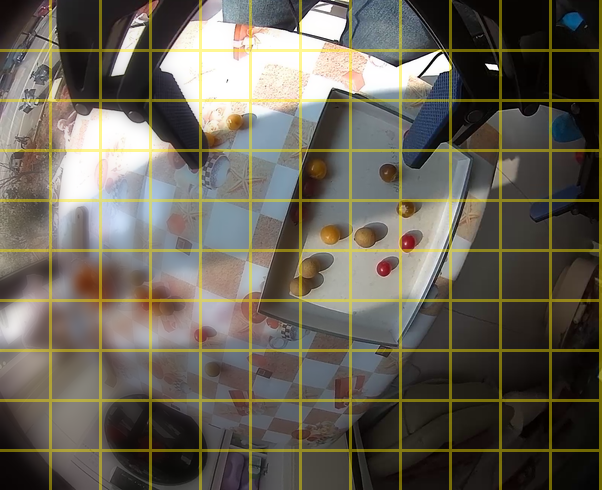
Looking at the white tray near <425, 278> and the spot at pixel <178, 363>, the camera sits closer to the white tray near <425, 278>.
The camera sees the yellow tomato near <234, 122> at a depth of 25.0cm.
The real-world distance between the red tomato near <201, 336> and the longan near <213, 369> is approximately 7.2cm.
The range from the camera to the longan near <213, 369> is 31.7cm.
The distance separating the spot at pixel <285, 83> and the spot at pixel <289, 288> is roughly 26.7cm.
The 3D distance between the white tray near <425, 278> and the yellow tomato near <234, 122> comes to 32.3cm.
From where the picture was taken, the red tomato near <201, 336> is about 30.7cm away.
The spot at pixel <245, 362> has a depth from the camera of 33.5cm.
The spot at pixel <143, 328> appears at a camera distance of 32.2cm.
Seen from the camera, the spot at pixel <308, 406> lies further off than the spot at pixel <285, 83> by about 10.5cm.
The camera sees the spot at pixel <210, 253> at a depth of 29.7cm.
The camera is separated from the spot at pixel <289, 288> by 28.9cm.
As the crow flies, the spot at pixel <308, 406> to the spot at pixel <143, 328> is 35.0cm.
